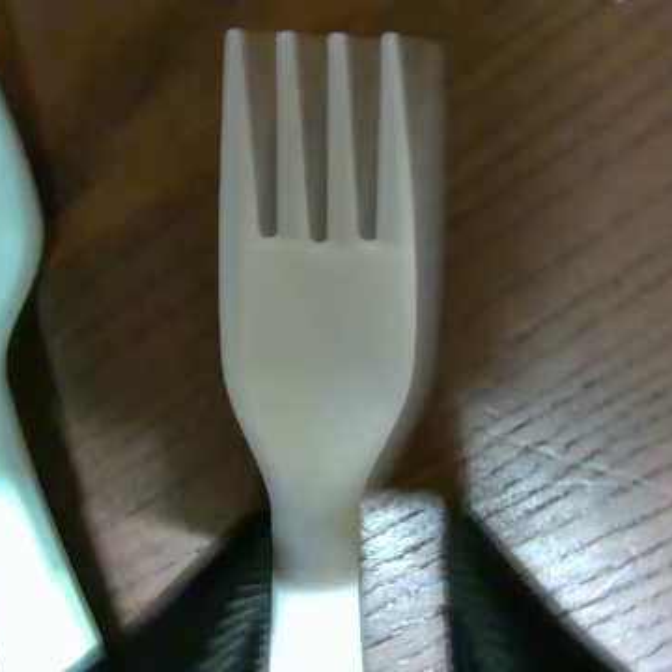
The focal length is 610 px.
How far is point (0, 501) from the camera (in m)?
0.09
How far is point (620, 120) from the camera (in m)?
0.07
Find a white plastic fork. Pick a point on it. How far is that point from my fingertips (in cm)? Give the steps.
Where the fingertips would meet: pixel (357, 556), depth ≈ 9.5 cm
White plastic fork: pixel (333, 101), depth ≈ 6.8 cm
Ahead = object depth − fingertip depth = 6.8 − 9.5 = -2.7 cm
Right of the fingertips ≈ -0.3 cm
Down from the fingertips ≈ -6.1 cm
Straight-line distance = √(ahead² + right² + down²) = √((-2.7)² + (-0.3)² + (-6.1)²) = 6.7 cm
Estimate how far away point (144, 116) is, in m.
0.07
